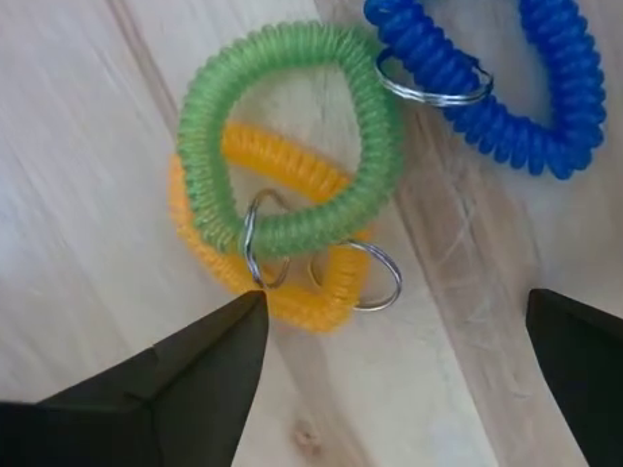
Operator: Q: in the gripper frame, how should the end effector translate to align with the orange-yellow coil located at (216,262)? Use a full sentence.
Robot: To face the orange-yellow coil located at (216,262) head-on, the hand should translate 4.3 cm to the left and 1.2 cm up.
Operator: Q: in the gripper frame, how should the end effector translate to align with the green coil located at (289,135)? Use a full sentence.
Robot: To face the green coil located at (289,135) head-on, the hand should translate 2.5 cm to the left and 4.1 cm up.
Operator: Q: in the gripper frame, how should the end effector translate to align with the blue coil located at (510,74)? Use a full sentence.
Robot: To face the blue coil located at (510,74) head-on, the hand should translate 2.2 cm to the right and 5.5 cm up.
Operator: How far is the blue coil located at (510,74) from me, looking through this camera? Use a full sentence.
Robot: From the viewpoint of this photo, the blue coil located at (510,74) is 8.9 cm away.
